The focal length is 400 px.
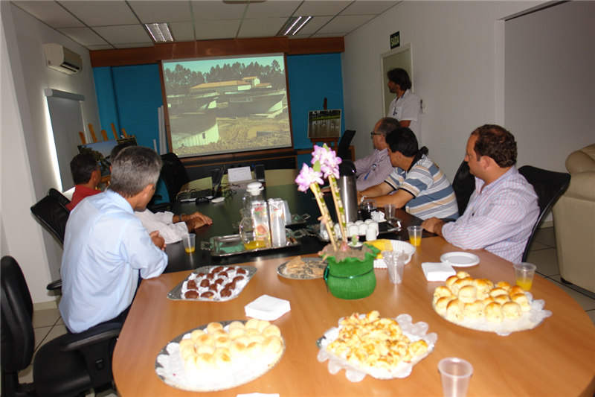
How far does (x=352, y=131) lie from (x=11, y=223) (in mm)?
4837

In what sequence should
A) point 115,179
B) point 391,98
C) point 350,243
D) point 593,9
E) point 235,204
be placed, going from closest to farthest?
1. point 350,243
2. point 115,179
3. point 235,204
4. point 593,9
5. point 391,98

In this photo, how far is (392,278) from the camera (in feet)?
4.92

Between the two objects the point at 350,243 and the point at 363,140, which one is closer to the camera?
the point at 350,243

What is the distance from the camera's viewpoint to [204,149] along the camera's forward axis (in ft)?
24.0

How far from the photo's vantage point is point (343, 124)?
8.13m

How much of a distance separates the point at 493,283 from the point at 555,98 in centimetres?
373

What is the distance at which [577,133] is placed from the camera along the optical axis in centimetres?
439

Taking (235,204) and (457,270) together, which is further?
(235,204)

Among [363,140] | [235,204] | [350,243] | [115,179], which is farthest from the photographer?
[363,140]

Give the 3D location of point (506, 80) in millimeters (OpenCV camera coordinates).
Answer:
(2032, -1140, 3857)

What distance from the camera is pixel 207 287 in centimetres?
152

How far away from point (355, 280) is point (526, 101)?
3.64 m

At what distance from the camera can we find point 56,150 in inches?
176

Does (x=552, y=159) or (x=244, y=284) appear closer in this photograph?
(x=244, y=284)

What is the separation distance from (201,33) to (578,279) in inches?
229

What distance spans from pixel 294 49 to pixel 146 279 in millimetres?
6469

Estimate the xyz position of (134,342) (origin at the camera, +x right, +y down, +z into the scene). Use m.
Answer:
(-0.50, 0.44, 1.22)

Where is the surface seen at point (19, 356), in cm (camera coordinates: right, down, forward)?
(-104, 59, 149)

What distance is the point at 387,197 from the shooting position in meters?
2.70

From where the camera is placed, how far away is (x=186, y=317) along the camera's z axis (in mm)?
1354

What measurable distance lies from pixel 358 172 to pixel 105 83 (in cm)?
495

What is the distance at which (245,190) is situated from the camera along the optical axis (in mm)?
3879
